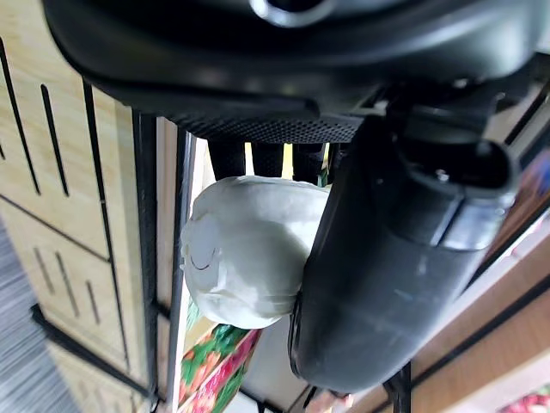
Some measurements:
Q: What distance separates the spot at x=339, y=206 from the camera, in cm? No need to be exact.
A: 6 cm
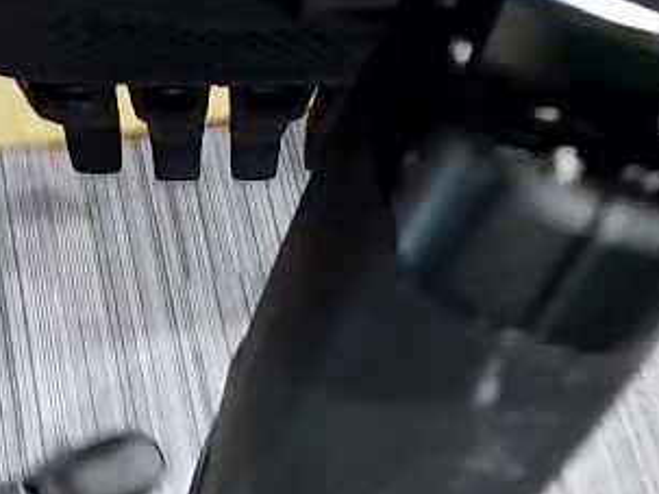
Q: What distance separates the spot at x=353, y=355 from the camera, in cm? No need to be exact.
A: 6 cm
